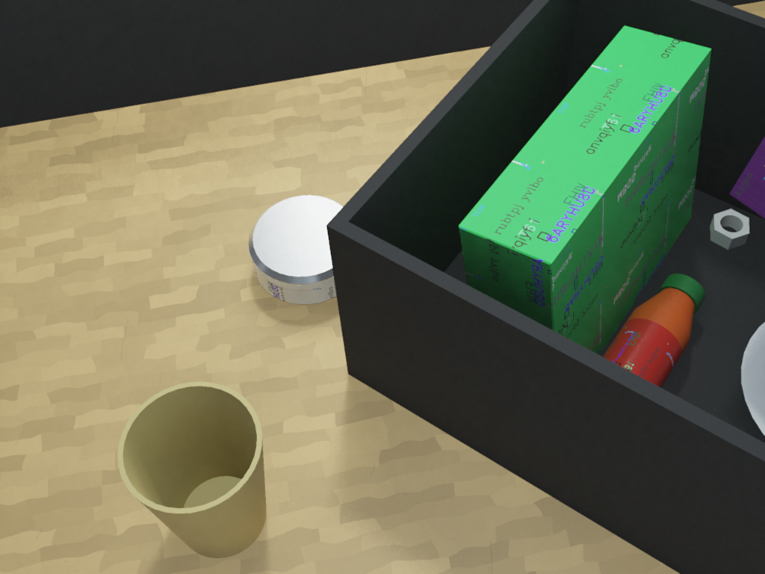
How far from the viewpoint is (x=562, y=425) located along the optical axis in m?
0.566

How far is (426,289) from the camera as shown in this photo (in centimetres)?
54.8

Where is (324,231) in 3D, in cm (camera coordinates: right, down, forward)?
(-4.3, -4.2, 73.6)

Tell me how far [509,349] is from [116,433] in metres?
0.302

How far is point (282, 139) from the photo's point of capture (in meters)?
0.841

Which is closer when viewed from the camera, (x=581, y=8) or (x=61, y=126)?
(x=581, y=8)

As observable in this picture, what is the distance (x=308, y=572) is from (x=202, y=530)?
0.286ft

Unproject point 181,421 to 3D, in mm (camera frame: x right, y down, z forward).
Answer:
(-124, 83, 605)

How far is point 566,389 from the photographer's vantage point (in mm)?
534

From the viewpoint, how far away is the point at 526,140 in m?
0.767

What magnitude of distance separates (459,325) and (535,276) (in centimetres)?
5.2

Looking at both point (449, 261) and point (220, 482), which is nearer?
point (220, 482)

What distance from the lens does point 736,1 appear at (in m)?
1.125

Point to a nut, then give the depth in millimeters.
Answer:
(731, 222), 756 millimeters

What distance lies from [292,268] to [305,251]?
1.8cm

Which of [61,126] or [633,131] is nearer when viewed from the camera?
[633,131]

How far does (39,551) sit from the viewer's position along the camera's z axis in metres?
0.638

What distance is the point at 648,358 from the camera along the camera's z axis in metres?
0.648

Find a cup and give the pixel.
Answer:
(198, 466)
